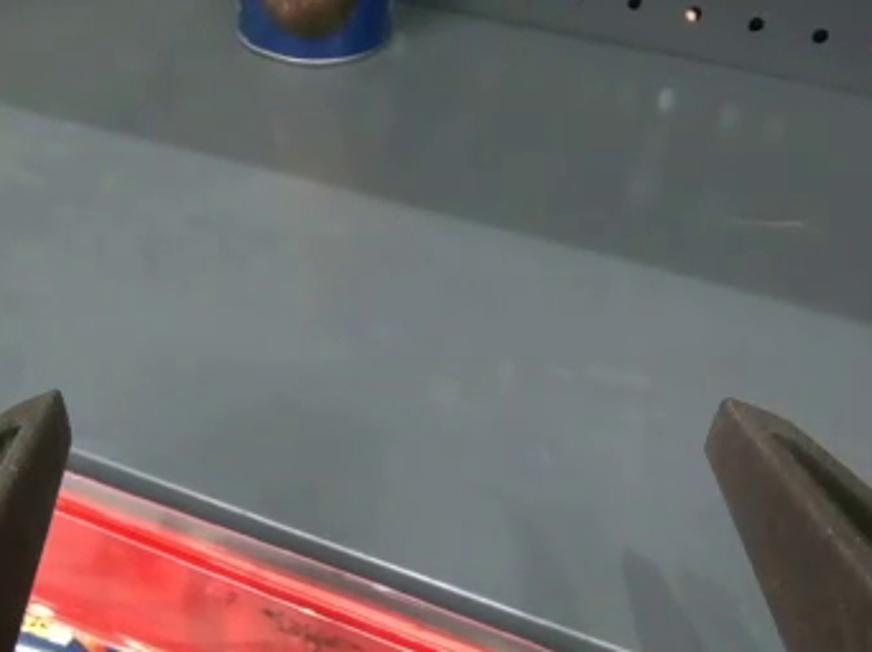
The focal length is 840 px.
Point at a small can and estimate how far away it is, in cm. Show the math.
Pixel: (284, 29)
Opposite edges: (240, 26), (391, 26)
Size in pixels = 391 - 240 = 151 px
True size ≈ 6.9 cm
Distance = focal length · true size / size in pixels = 840 · 6.9 / 151 = 38.4 cm
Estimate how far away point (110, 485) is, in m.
0.238
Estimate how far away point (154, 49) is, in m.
0.376
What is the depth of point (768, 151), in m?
0.336
